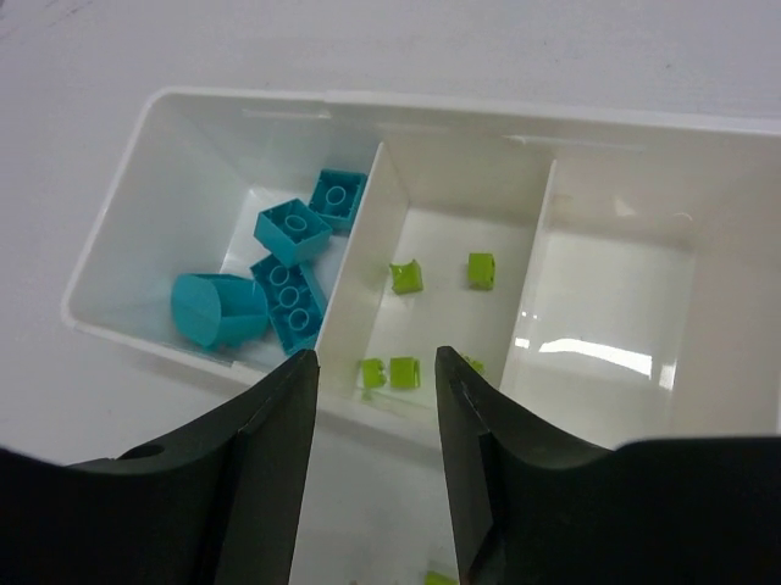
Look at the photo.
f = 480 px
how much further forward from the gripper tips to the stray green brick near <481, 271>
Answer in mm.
98 millimeters
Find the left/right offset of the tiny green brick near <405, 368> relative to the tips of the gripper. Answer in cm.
right by 1.3 centimeters
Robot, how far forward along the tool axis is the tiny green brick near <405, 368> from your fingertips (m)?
0.059 meters
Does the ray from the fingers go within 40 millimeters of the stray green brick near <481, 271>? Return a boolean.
false
